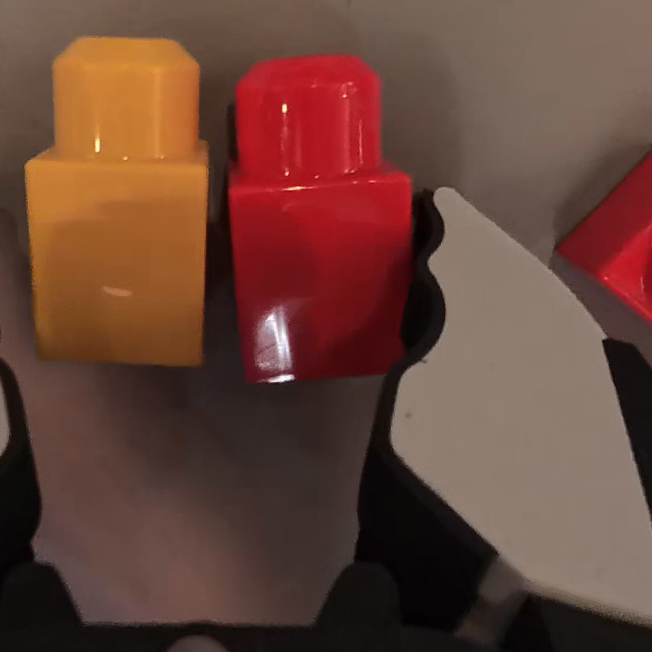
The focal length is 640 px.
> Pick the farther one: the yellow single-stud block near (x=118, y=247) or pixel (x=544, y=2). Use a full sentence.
Depth comparison of the yellow single-stud block near (x=118, y=247) and pixel (x=544, y=2): the farther is pixel (x=544, y=2).
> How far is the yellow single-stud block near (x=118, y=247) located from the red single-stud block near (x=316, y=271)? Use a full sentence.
The segment joining the yellow single-stud block near (x=118, y=247) and the red single-stud block near (x=316, y=271) has a length of 1.4 inches.
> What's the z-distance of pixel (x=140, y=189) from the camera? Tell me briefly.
From the lens, pixel (x=140, y=189) is about 4.1 inches away.
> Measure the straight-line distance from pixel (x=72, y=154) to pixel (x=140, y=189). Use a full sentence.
Measured in 3D, the distance from pixel (x=72, y=154) to pixel (x=140, y=189) is 0.5 inches.
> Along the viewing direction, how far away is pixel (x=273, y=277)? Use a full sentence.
Seen from the camera, pixel (x=273, y=277) lies at a depth of 4.6 inches.
